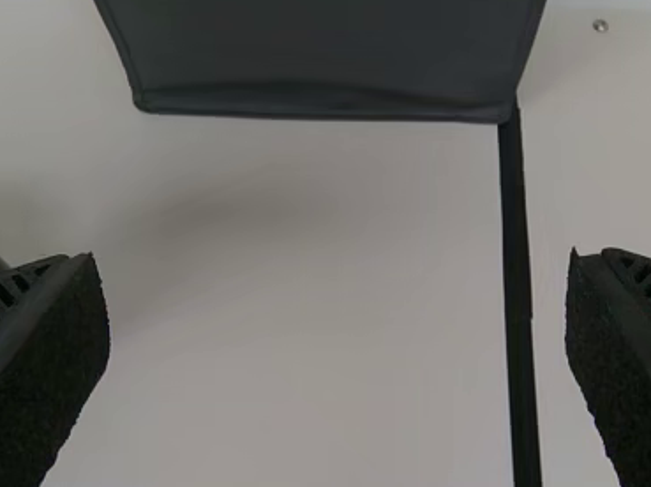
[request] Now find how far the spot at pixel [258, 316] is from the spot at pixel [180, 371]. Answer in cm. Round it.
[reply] Somewhere around 6 cm.
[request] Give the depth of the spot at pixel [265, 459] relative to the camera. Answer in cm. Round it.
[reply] That's 44 cm.
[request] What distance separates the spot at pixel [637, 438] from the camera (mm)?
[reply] It's 85 mm away.
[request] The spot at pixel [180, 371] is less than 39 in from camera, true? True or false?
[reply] True.
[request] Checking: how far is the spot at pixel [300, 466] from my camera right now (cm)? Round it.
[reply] It's 43 cm away.
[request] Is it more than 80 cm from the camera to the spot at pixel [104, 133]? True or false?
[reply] False.
